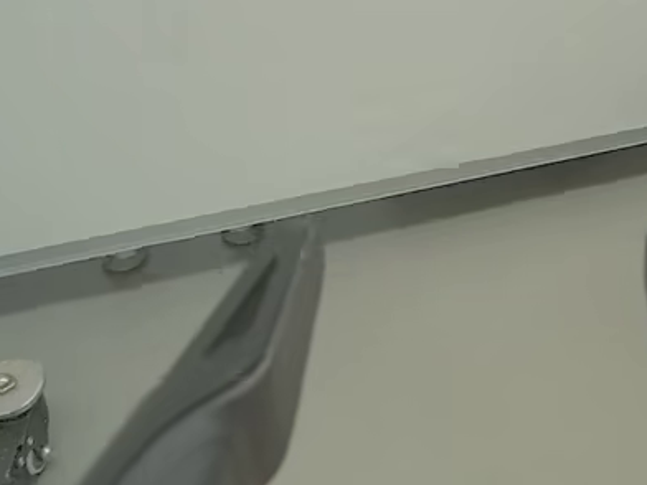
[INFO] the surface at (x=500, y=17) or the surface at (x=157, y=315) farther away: surface at (x=157, y=315)
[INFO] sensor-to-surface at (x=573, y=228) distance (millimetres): 748
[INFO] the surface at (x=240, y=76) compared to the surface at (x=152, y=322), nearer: surface at (x=240, y=76)
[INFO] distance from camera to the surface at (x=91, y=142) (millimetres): 608
